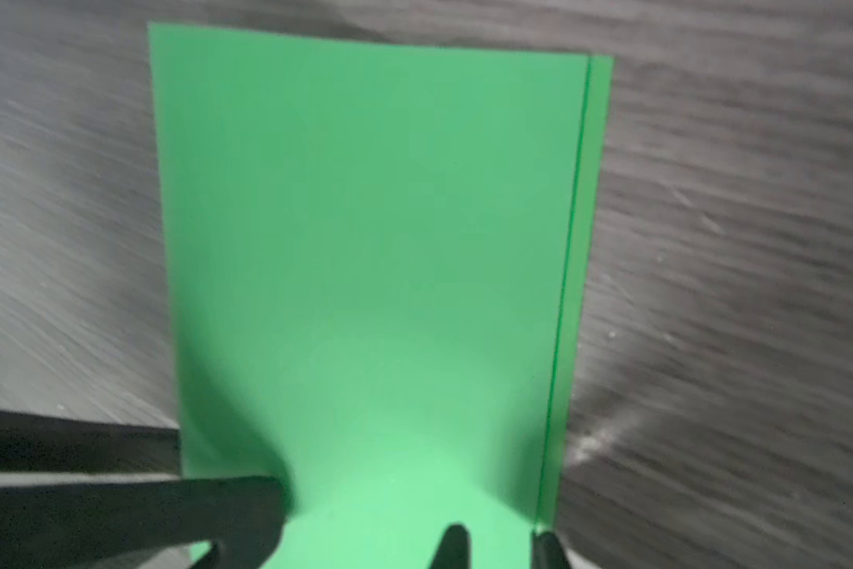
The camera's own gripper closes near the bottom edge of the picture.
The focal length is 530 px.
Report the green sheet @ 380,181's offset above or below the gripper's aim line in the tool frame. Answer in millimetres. 54 millimeters up
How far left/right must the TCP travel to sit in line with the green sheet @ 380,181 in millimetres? 22 millimeters left
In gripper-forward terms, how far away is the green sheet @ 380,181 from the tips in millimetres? 33 millimeters
